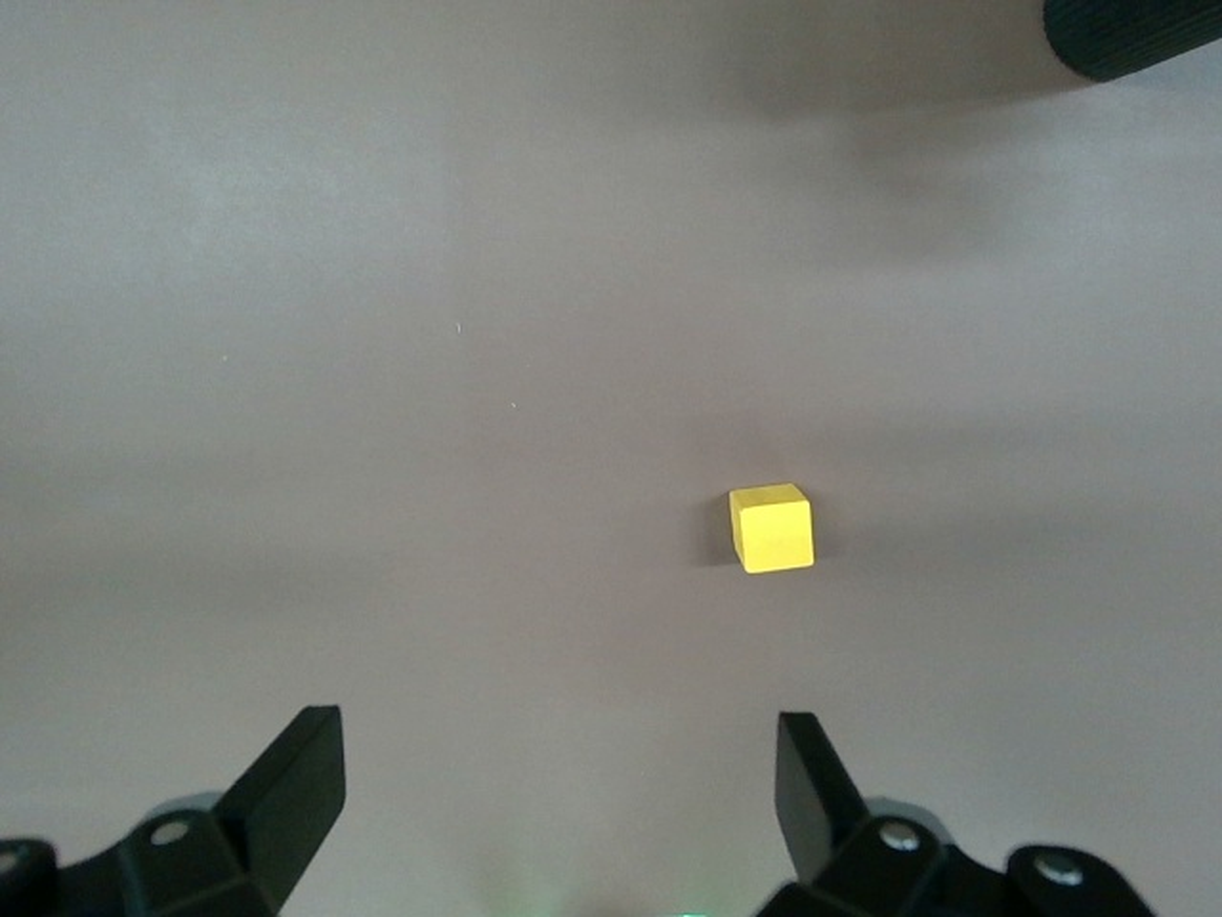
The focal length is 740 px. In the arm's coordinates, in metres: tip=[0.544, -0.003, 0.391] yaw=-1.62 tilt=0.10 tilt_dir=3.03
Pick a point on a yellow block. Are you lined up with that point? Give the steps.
Yellow block: at (770, 516)
Where the gripper would land: (598, 430)
Gap right in the picture ≈ 0.119 m
Gap up in the picture ≈ -0.054 m
Picture right, in the arm's axes = (cos(yaw), sin(yaw)) = (cos(-1.62), sin(-1.62)) = (-0.049, -0.999)
Picture up, in the arm's axes = (-sin(yaw), cos(yaw)) = (0.999, -0.049)
Move = gap right × picture right + gap up × picture up = 0.119 × (-0.049, -0.999) + (-0.054) × (0.999, -0.049) = (-0.060, -0.116) m
New position = tip + move = (0.544, -0.003) + (-0.060, -0.116) = (0.484, -0.119) m
Distance to move = √((-0.060)² + (-0.116)²) = 0.131 m
Lined up (within 0.02 m)? 0.131 ≥ 0.02, so no
